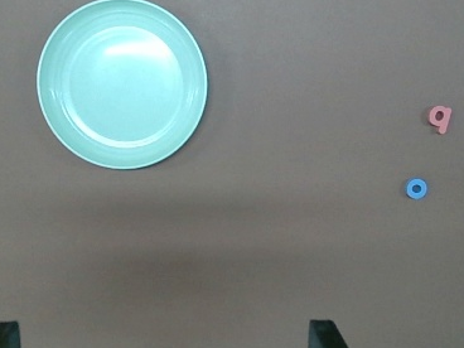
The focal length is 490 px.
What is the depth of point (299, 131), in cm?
59.5
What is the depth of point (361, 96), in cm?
58.9
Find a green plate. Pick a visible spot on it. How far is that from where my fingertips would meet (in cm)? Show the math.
Where the fingertips would meet: pixel (166, 331), depth ≈ 16.4 cm
Green plate: pixel (121, 77), depth ≈ 58.4 cm
Forward = object depth − fingertip depth = 58.4 − 16.4 = 42.0 cm
Right of the fingertips ≈ -7.9 cm
Down from the fingertips ≈ -14.5 cm
Total distance = √(forward² + right² + down²) = √(42.0² + (-7.9)² + (-14.5)²) = 45.1 cm
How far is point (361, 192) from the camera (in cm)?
60.3
